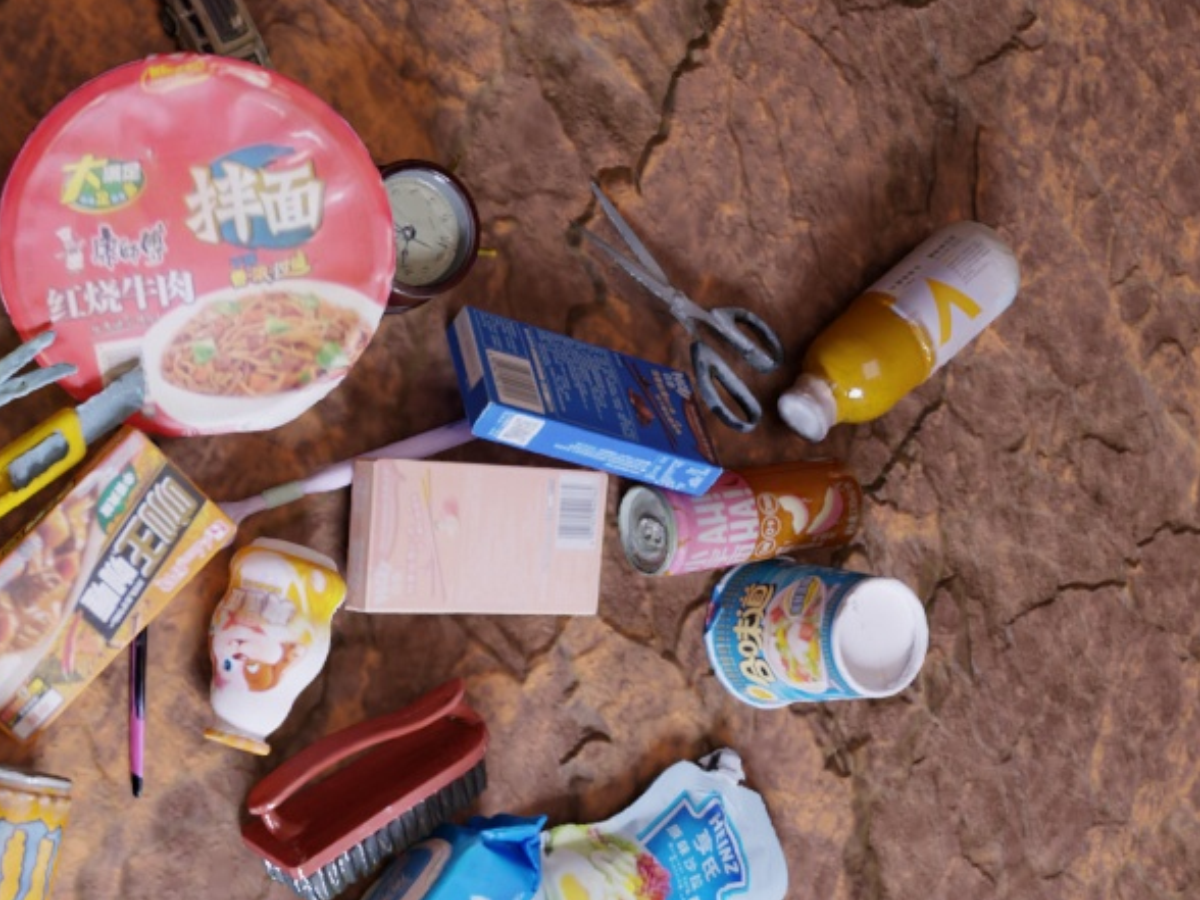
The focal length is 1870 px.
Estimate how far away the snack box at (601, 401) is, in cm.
106.6
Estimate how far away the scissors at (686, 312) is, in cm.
112.1
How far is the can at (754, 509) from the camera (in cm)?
112.8
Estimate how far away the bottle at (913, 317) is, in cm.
117.9
